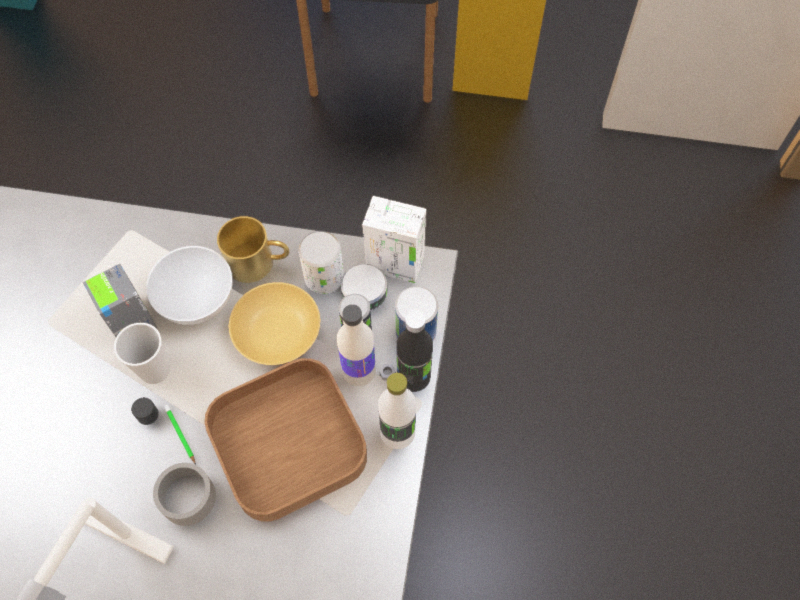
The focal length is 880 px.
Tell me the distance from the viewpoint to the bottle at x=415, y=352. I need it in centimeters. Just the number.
140
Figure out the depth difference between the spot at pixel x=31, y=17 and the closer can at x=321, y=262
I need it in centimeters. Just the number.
156
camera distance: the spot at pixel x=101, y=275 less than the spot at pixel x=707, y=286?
yes
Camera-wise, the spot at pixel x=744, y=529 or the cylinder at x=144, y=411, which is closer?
cylinder at x=144, y=411
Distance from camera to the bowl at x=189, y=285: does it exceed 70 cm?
yes
